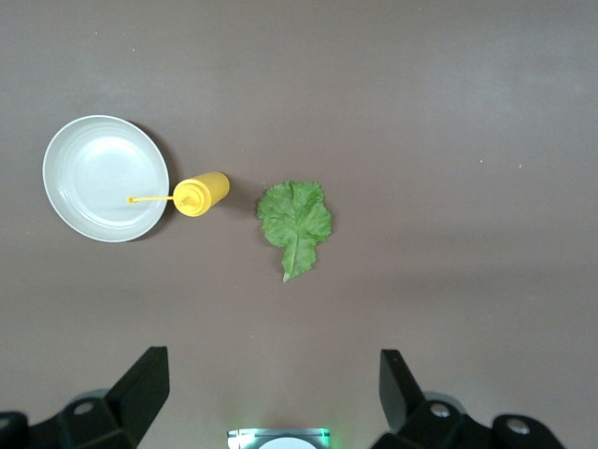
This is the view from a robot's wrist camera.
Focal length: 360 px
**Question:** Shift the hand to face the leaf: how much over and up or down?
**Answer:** right: 6 millimeters, up: 22 millimeters

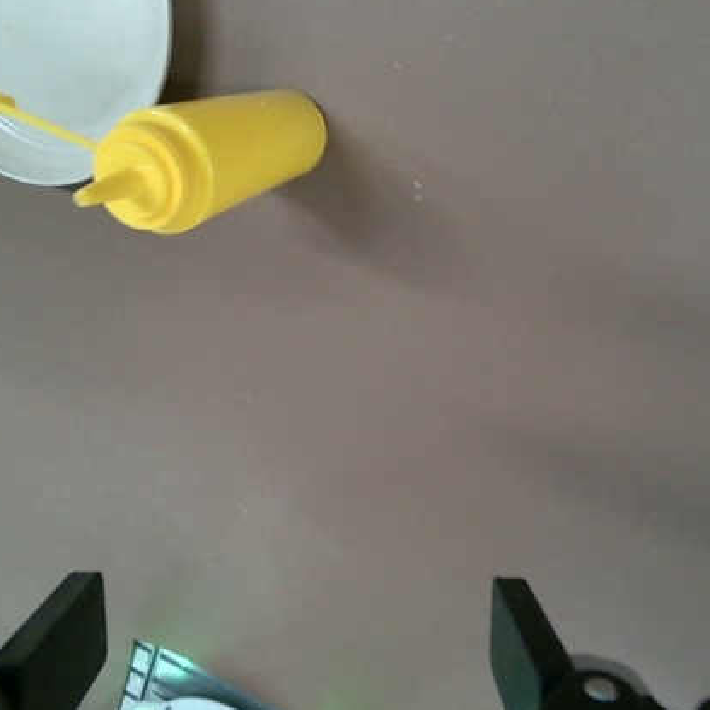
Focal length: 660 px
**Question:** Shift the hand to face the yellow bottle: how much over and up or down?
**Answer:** left: 49 millimeters, up: 116 millimeters

